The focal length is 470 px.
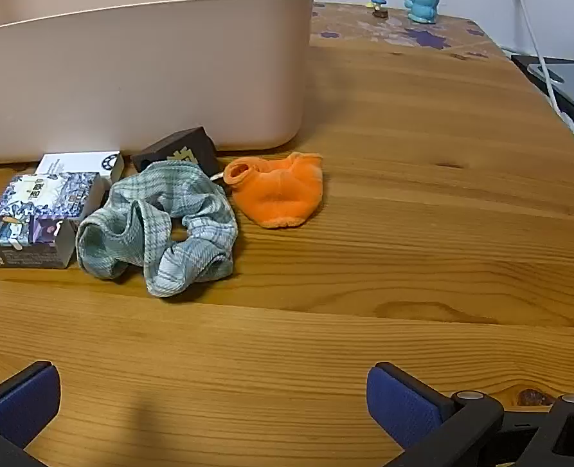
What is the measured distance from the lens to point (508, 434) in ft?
0.272

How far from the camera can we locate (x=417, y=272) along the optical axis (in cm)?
26.0

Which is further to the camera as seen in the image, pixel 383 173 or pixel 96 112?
pixel 383 173

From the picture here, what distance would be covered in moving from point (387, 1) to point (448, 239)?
0.559 m

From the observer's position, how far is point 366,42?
0.550m

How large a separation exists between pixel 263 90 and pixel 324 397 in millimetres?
194

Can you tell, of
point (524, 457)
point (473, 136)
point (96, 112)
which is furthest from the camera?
point (473, 136)

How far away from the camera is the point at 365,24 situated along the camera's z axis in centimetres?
60.9

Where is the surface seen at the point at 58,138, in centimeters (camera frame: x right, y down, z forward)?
(-15.9, -6.9, 30.7)

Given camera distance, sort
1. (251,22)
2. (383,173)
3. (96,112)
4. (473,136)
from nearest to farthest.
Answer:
(251,22) < (96,112) < (383,173) < (473,136)

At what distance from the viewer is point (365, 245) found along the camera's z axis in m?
0.275

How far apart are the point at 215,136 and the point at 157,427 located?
20.2 centimetres

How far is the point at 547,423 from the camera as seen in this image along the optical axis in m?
0.078

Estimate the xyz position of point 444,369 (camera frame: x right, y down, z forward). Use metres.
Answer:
(0.075, 0.062, 0.211)

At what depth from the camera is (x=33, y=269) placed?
24.9 cm

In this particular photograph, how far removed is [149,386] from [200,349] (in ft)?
0.098

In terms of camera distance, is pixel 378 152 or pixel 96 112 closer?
pixel 96 112

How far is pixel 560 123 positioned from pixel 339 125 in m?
0.242

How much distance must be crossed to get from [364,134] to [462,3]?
48.6 cm

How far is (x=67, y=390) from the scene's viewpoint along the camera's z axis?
19.3cm

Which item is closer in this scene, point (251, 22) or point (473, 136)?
point (251, 22)

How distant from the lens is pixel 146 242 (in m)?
0.221

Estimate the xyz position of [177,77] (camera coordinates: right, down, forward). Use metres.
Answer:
(-0.066, -0.098, 0.284)
